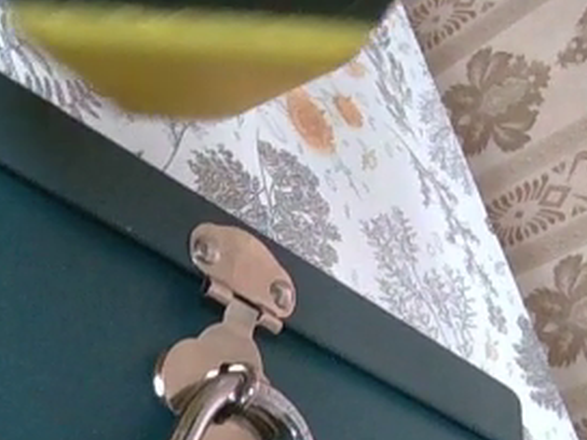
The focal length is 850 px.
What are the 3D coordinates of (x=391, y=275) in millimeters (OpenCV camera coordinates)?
(47, 28, 418)

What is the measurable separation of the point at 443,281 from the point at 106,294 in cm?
34.9

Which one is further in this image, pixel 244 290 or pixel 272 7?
pixel 244 290

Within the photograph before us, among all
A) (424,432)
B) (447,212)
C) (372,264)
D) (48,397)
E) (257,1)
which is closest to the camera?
(257,1)

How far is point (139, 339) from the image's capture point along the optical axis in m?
0.118

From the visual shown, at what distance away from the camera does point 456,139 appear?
0.538 meters

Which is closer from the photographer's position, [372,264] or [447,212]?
[372,264]

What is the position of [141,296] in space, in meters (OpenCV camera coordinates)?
(-0.022, 0.011, 0.122)

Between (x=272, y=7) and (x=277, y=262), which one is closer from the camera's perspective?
(x=272, y=7)

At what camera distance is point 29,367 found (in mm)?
104

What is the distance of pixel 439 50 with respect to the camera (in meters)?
0.575

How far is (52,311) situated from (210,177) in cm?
24.5

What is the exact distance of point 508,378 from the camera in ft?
1.489

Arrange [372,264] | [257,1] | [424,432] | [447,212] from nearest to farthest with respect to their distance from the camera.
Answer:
[257,1], [424,432], [372,264], [447,212]

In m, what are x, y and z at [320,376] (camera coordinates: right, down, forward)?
(0.004, 0.027, 0.144)

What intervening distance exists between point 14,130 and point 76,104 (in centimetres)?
20.7

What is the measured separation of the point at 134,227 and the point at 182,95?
3.5cm

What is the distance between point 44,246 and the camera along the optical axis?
0.113 meters

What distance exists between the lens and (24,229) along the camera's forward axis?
0.111 m

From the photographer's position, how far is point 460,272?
1.536 feet

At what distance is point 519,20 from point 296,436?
18.23 inches

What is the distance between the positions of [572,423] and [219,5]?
477mm

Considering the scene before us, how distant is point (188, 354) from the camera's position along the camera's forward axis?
0.120 metres
